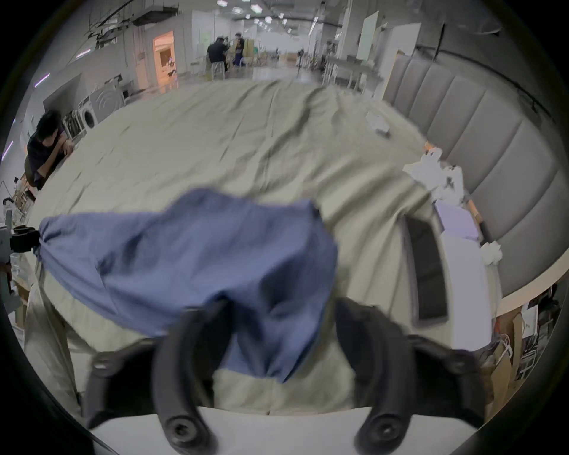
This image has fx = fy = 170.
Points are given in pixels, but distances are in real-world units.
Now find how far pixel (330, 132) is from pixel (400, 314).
approx 362 mm
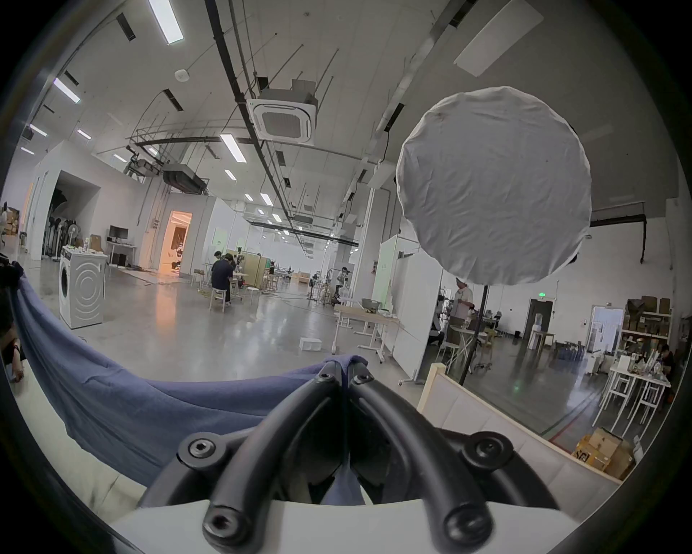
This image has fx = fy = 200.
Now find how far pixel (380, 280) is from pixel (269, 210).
approx 5128 mm
